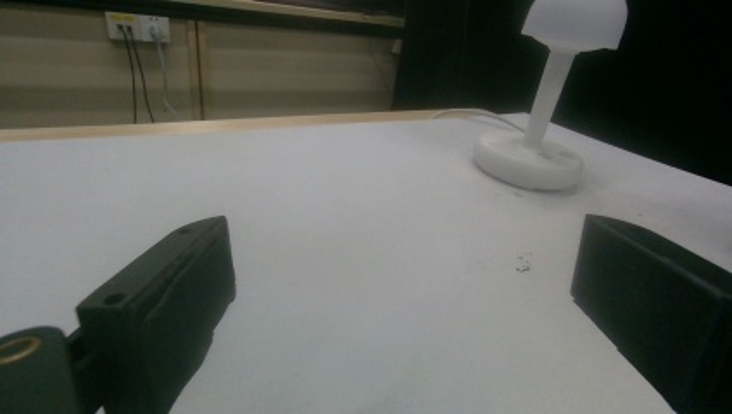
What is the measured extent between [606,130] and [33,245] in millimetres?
913

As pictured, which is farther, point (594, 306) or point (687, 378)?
point (594, 306)

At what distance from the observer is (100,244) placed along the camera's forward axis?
8.89 inches

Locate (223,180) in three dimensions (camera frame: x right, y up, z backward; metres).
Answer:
(-0.121, 0.023, -0.317)

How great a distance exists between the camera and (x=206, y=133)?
0.399 meters

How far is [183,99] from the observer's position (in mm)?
1383

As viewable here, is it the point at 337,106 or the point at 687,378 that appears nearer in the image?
the point at 687,378

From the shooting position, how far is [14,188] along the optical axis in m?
0.263

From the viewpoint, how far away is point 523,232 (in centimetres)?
31.3

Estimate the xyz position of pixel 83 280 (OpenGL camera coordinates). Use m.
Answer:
(-0.151, -0.039, -0.199)

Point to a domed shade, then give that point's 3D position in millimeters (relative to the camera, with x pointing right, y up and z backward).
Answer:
(577,21), at (190, 167, -334)

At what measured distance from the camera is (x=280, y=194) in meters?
0.312

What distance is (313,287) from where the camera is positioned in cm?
22.1

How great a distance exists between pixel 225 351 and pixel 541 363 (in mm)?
159

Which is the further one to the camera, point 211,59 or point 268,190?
point 211,59

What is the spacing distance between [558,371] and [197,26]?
1484 mm

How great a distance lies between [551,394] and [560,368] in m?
0.019

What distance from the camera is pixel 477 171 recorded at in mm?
416
